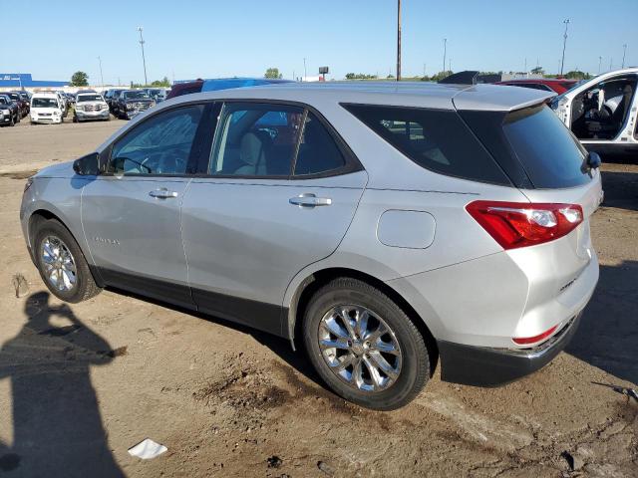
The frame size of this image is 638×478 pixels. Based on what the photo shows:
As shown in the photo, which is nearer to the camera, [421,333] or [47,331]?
[421,333]

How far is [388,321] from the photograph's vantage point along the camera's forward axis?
9.33 feet

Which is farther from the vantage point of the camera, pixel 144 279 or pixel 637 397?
pixel 144 279

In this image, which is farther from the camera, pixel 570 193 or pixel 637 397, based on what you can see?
pixel 637 397

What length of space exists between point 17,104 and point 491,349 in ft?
133

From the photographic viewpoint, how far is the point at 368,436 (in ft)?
9.50

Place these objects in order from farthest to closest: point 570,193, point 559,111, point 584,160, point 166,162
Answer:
point 559,111
point 166,162
point 584,160
point 570,193

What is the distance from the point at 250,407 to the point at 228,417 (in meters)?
0.15

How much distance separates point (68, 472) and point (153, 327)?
1687 millimetres

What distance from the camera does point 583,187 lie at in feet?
9.09

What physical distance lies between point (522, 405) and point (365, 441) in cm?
101

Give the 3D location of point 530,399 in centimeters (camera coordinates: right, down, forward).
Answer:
(128, 97, 320)

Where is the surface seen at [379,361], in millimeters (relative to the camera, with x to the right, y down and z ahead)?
(340, 694, 2982)

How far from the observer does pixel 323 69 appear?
15.6m

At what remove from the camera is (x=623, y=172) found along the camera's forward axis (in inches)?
420

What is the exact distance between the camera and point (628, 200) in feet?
27.4

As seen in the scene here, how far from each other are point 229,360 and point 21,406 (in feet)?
4.25

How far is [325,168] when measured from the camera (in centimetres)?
303

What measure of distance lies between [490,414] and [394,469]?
0.77m

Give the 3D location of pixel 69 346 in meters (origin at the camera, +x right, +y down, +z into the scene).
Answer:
(-1.87, 0.80, 3.97)

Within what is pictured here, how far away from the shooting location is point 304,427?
118 inches

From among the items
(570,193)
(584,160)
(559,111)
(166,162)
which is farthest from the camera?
(559,111)

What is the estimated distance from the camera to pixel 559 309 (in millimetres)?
2656
